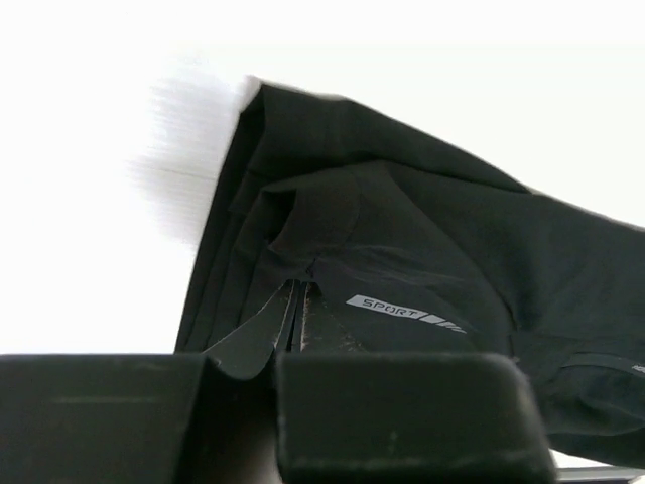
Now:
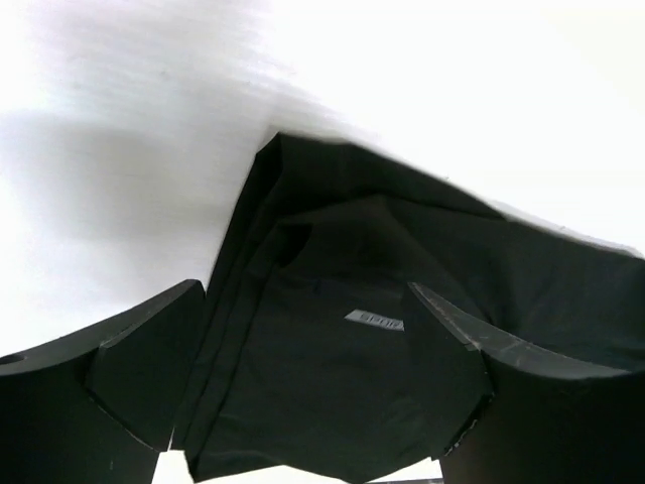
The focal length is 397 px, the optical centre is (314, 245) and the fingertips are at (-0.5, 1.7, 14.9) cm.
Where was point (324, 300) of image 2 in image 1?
[321, 283]
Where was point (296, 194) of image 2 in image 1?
[285, 159]
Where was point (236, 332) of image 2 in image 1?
[226, 319]
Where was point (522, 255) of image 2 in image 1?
[547, 236]
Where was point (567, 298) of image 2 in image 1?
[597, 286]
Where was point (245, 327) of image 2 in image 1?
[236, 313]
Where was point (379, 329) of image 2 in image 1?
[386, 315]
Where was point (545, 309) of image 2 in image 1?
[571, 297]
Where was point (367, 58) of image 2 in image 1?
out of view
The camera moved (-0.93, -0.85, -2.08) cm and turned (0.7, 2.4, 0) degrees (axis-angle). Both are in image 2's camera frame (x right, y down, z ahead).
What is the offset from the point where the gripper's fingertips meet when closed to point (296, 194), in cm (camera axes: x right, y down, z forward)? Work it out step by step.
In image 1: (285, 159)
Lens distortion: small
Without the rotation = (285, 159) rotated by (-0.7, -2.4, 0) degrees = (268, 164)
Shift in y = 164 - 194 = -30 px
Pixels from centre = 164 - 245 = -81 px
Depth = (focal length · move down - pixels from centre · move ahead) / shift = (397 · (-0.85) - (-81) · (-2.08)) / (-30) = (-337.45 - 168.48) / (-30) = -505.93 / (-30) = 16.9 cm
Right of the camera = (x - centre x) · depth / focal length = (296 - 314) · 16.9 / 397 = -0.8 cm
Down from the camera = (y - centre y) · depth / focal length = (194 - 245) · 16.9 / 397 = -2.2 cm
Offset = (right, down, depth) - fingertips = (-0.8, -2.2, 16.9) - (-0.5, 1.7, 14.9) = (-0.3, -3.9, 2.0) cm
Would closing now pinch that exact spot? no
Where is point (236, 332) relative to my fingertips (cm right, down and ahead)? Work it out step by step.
In image 1: (226, 319)
Lens distortion: small
Without the rotation = (226, 319) rotated by (-0.7, -2.4, 0) degrees = (208, 325)
Shift in x = 208 - 236 = -28 px
Pixels from centre = 208 - 314 = -106 px
Depth = (focal length · move right - pixels from centre · move ahead) / shift = (397 · (-0.93) - (-106) · (-2.08)) / (-28) = (-369.21 - 220.48) / (-28) = -589.69 / (-28) = 21.1 cm
Right of the camera = (x - centre x) · depth / focal length = (236 - 314) · 21.1 / 397 = -4.1 cm
Down from the camera = (y - centre y) · depth / focal length = (332 - 245) · 21.1 / 397 = 4.6 cm
Offset = (right, down, depth) - fingertips = (-4.1, 4.6, 21.1) - (-0.5, 1.7, 14.9) = (-3.6, 2.9, 6.2) cm
Would closing now pinch that exact spot? no
